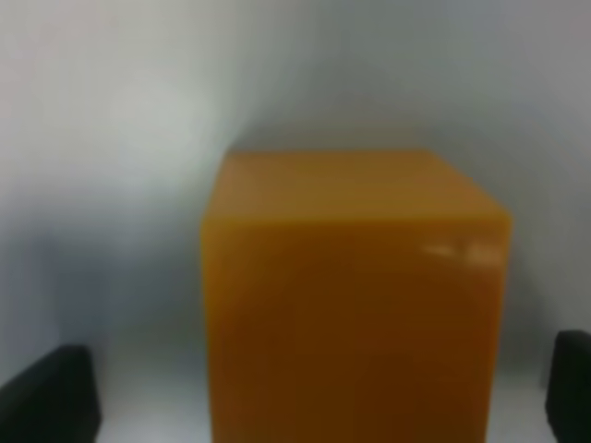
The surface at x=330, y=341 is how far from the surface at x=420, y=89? Roughly 5 cm.
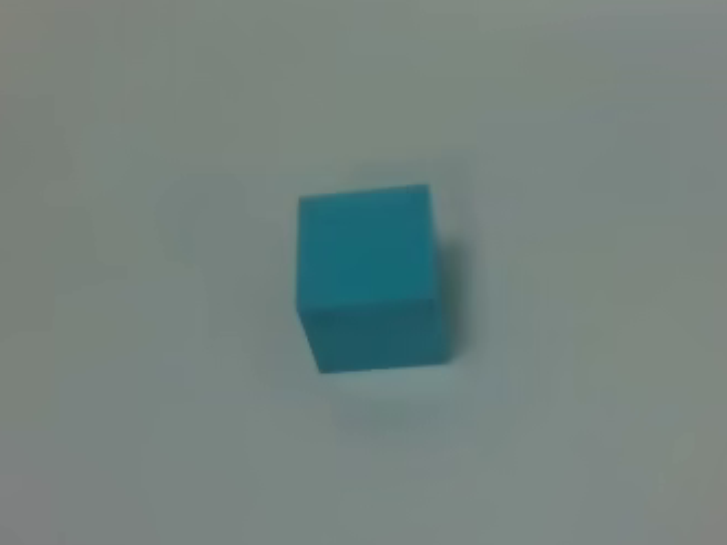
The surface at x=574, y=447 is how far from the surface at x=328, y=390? Roughly 8 cm.
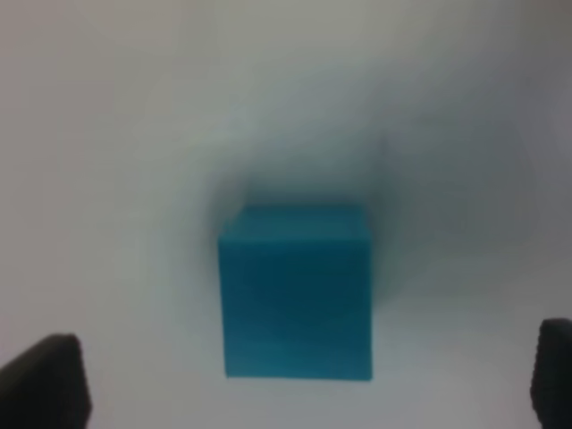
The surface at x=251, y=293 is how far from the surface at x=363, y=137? Roughly 6 cm.
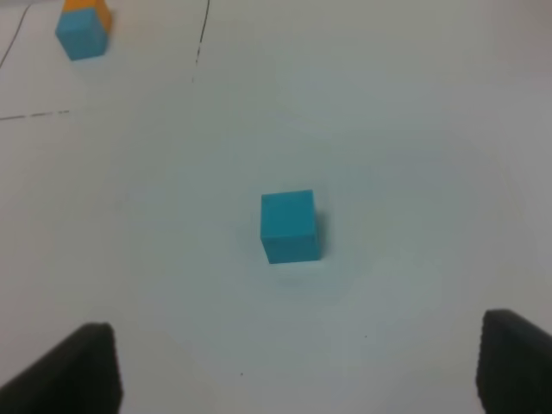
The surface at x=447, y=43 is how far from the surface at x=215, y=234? Roughly 31 cm.
